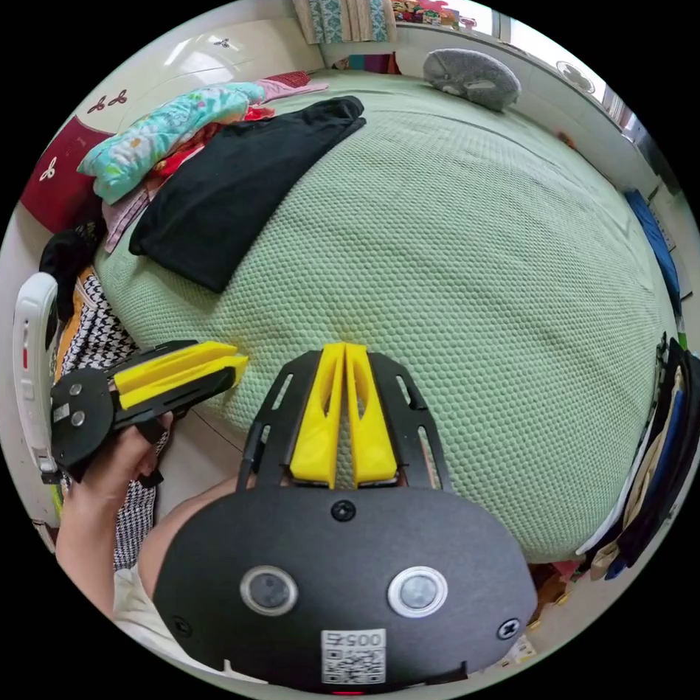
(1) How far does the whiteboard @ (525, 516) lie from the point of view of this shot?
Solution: Not in the image.
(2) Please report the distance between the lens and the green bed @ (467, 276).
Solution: 16.8 cm.
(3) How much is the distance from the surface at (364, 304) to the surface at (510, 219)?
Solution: 22.3 cm.
